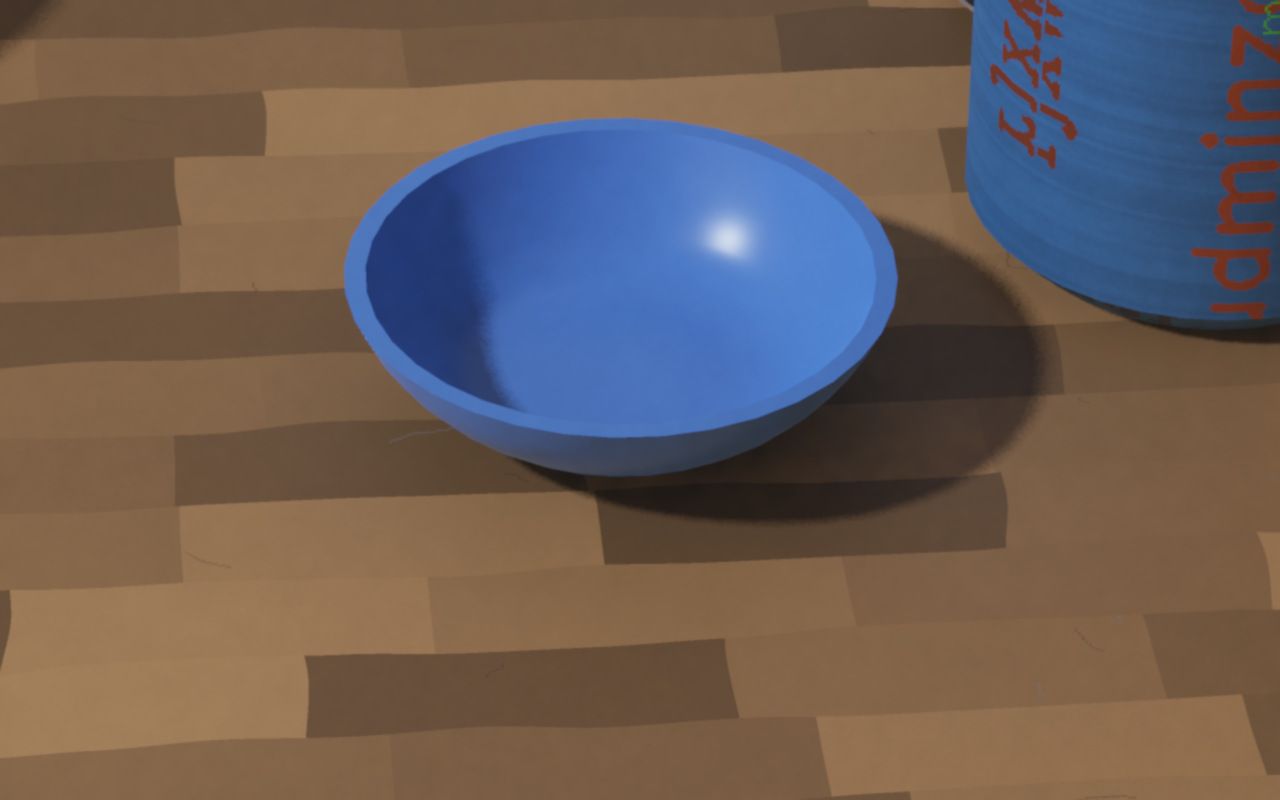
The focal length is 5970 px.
Q1. How far off is the spot at [708, 455] from the bowl at pixel [620, 292]?
A1. 2 inches

Q2. Based on this photo, what's the distance between the spot at [273, 230] and the spot at [311, 535]?
A2. 3 inches

Q3. I'd like the distance from the camera to the bowl at pixel [620, 292].
A3. 34 inches

